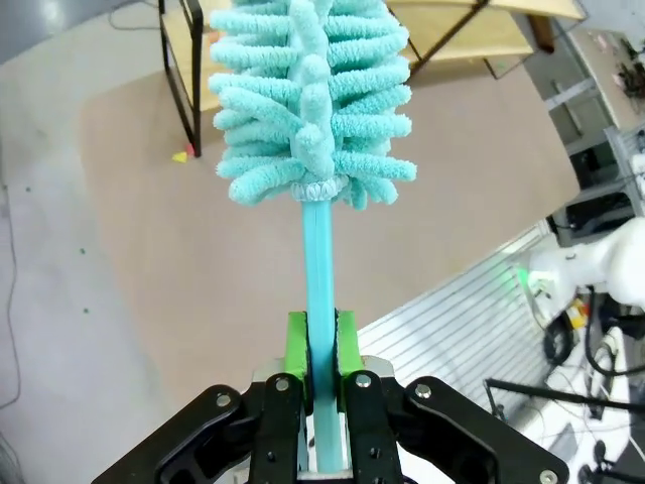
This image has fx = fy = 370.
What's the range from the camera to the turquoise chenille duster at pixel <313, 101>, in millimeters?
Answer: 95
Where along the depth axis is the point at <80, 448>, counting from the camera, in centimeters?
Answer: 115.3
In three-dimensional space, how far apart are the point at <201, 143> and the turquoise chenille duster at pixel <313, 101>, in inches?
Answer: 20.3
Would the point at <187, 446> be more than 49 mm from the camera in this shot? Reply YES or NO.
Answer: YES
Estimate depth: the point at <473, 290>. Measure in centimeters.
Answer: 91.7
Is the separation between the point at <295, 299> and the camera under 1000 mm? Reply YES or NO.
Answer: YES
